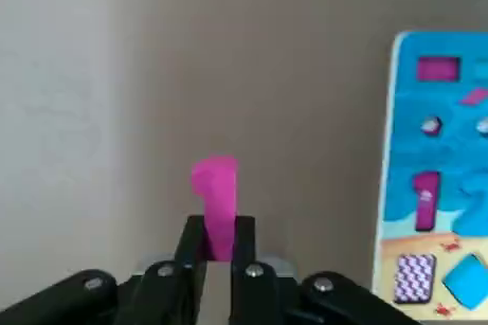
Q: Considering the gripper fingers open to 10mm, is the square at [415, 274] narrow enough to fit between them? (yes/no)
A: No.
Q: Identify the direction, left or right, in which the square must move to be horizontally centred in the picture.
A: left
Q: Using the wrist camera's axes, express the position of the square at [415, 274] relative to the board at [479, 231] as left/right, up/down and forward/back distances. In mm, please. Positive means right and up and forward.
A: -35, -29, +7
